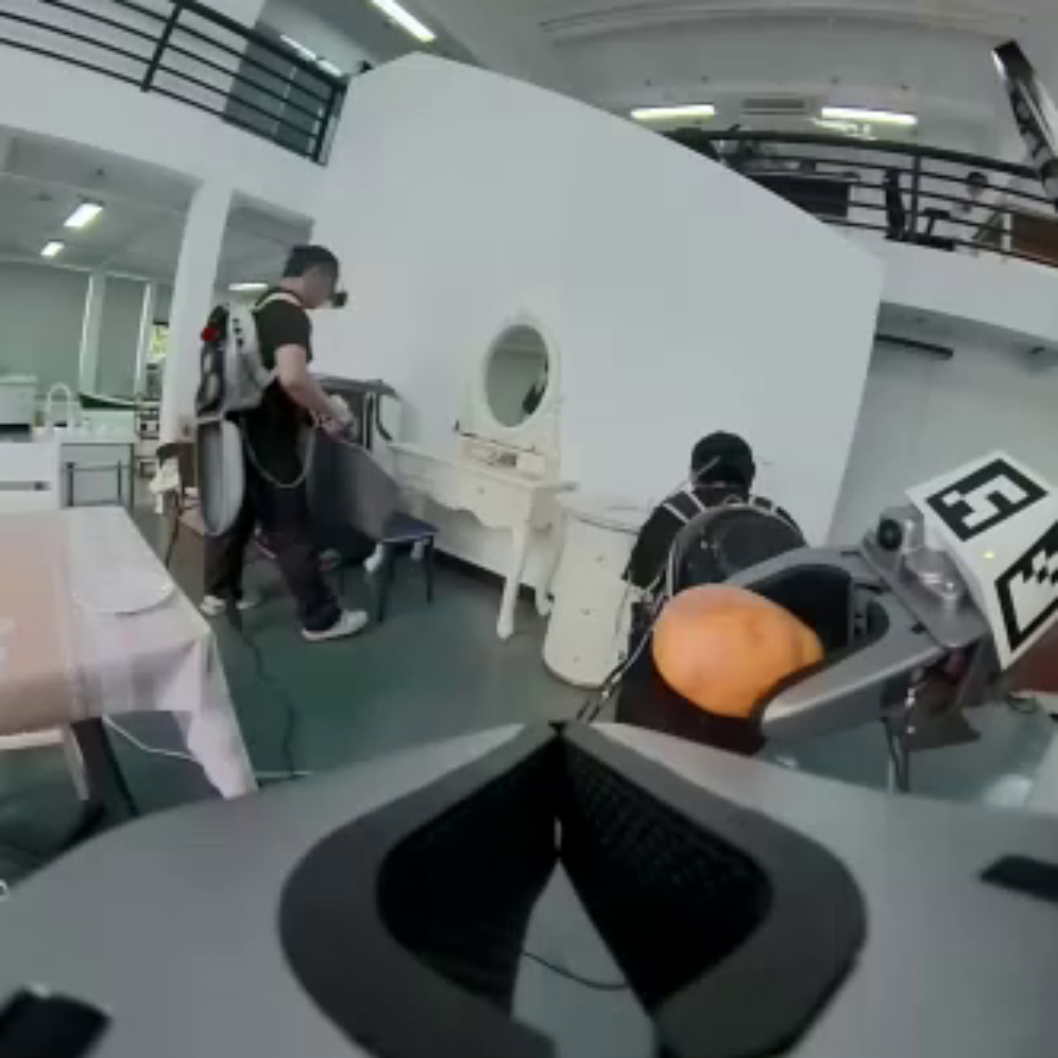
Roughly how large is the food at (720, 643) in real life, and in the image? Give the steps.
Physical size ≈ 6.2 cm
Opposite edges: (668, 608), (779, 682)
Size in pixels = √((779 − 668)² + (682 − 608)²) = 133 px
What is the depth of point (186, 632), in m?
0.541
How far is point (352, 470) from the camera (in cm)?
202.9
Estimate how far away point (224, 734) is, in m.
0.547
